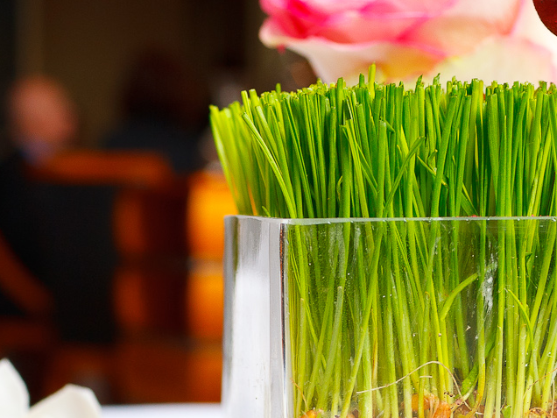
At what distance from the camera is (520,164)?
352 millimetres

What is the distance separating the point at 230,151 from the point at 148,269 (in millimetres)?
2649

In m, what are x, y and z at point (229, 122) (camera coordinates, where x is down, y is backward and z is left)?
(-0.03, -0.41, 0.02)

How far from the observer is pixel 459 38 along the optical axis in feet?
1.46

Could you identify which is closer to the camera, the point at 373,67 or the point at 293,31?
the point at 373,67

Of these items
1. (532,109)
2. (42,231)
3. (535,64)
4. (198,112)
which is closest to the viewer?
(532,109)

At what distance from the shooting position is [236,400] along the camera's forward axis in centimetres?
41

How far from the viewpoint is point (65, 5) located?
7.40 metres

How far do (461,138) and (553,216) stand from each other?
0.12ft

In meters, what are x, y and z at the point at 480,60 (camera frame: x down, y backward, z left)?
(-0.05, -0.44, -0.07)

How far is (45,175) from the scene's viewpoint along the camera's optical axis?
12.3 feet

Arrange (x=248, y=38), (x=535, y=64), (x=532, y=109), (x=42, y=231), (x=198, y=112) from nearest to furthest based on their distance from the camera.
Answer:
(x=532, y=109) < (x=535, y=64) < (x=42, y=231) < (x=198, y=112) < (x=248, y=38)

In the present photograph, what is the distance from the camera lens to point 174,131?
4456mm

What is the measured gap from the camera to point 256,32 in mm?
7880

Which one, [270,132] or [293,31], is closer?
[270,132]

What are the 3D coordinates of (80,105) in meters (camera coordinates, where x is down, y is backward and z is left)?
(-0.61, -7.41, 1.17)

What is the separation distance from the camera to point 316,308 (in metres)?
0.35

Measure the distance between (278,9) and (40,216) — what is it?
3398 mm

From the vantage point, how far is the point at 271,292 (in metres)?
0.35

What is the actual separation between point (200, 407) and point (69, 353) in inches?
112

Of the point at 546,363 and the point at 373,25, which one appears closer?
the point at 546,363

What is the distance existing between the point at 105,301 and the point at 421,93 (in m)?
3.30

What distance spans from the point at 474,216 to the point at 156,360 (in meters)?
2.73
